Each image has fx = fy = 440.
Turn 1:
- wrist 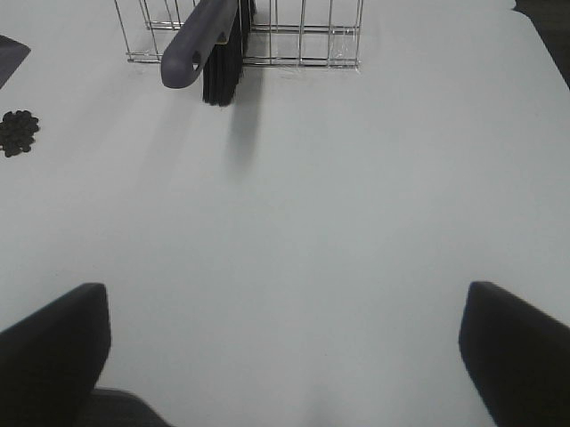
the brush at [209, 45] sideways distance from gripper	6 centimetres left
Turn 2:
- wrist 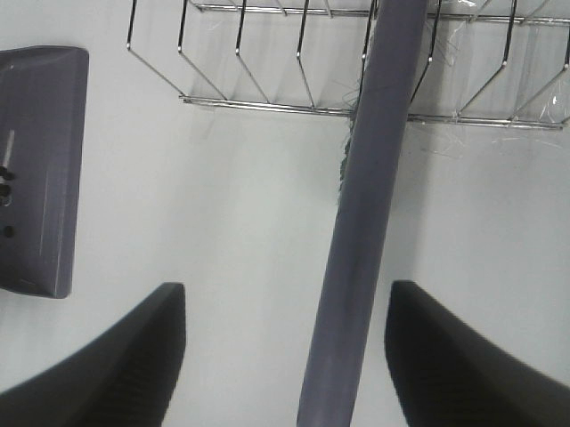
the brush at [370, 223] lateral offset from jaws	5 centimetres right
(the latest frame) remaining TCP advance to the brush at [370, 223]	11 centimetres
